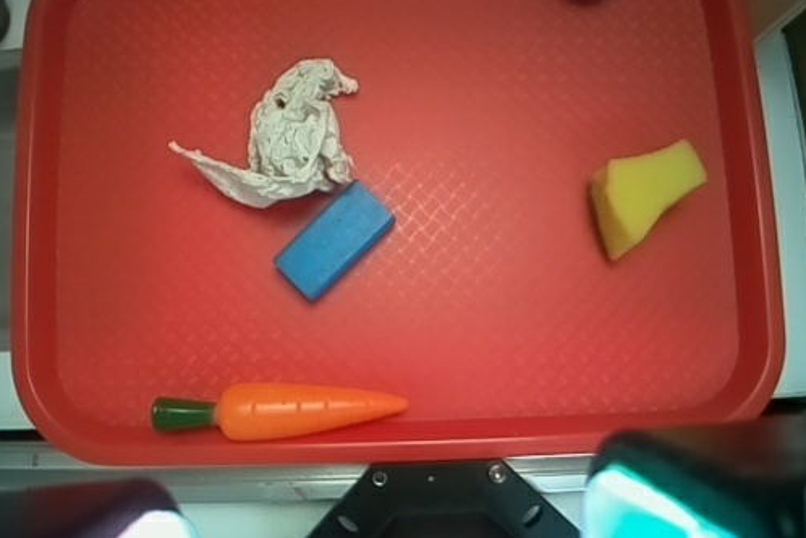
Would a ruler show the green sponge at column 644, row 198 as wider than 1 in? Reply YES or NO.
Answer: YES
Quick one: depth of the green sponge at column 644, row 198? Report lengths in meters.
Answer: 0.277 m
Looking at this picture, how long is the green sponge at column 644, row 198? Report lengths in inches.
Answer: 2.7 in
